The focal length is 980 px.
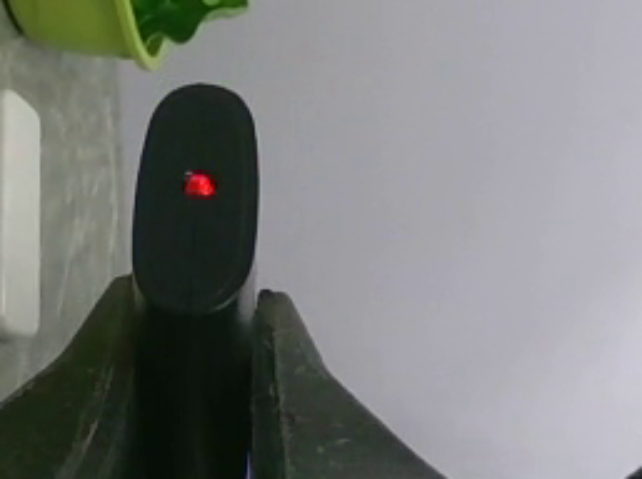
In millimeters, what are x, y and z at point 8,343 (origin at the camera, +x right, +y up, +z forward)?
(-176, -58, 542)

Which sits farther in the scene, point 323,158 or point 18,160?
point 323,158

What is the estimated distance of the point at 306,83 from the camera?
0.852 metres

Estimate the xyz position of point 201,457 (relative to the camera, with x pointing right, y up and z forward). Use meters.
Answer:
(-0.015, -0.027, 0.122)

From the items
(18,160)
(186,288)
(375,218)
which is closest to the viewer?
(186,288)

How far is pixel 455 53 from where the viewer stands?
84.8 cm

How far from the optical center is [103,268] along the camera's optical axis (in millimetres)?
747

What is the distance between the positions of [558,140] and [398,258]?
0.169m

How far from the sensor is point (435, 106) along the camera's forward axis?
2.782ft

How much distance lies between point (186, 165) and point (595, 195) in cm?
76.7

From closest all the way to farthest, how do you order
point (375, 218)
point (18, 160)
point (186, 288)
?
point (186, 288) → point (18, 160) → point (375, 218)

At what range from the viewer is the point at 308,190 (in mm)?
850

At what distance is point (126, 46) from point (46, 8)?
0.168ft

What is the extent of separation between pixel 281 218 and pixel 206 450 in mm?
730

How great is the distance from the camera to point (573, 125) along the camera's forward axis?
84.4 centimetres

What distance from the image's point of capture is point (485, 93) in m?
0.847

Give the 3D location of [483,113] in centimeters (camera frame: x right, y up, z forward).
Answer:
(13.8, 10.9, 84.7)

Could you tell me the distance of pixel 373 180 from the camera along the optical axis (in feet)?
2.784

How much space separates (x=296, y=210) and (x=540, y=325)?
0.228 m

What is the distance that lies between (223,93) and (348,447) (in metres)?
0.055

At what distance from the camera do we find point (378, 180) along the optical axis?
33.40 inches
